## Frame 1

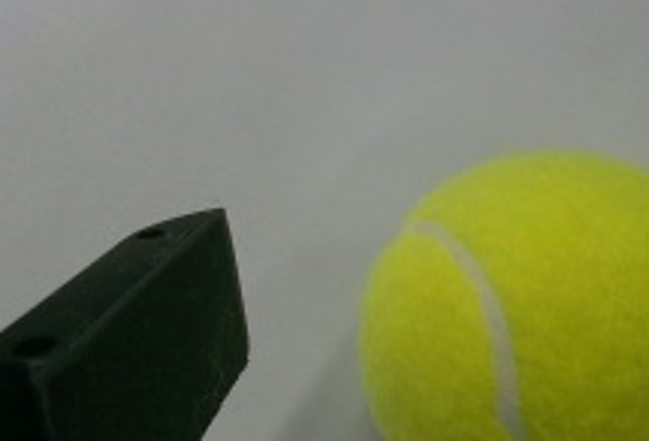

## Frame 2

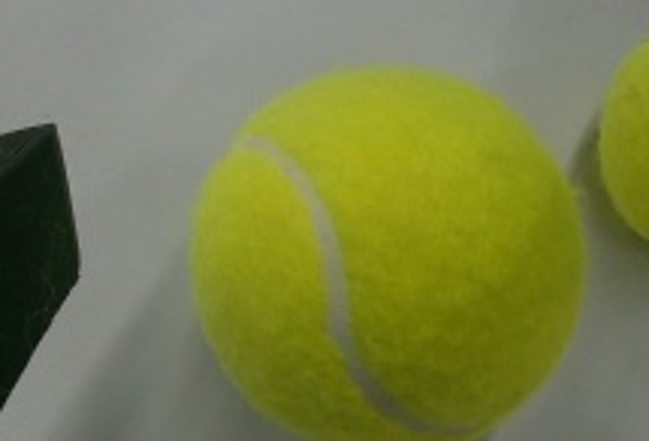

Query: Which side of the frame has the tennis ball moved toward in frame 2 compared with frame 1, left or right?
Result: left
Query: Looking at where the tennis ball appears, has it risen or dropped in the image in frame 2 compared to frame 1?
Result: risen
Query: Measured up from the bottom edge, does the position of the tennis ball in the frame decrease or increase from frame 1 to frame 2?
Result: increase
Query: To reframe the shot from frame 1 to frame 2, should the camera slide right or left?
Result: right
